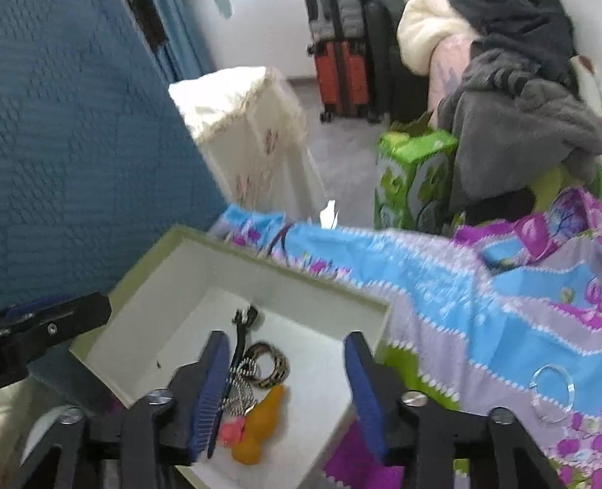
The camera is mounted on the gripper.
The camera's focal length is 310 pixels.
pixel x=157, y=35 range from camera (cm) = 118.7
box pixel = x=235, y=271
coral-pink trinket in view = yes
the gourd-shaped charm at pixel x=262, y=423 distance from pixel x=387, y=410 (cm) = 21.2
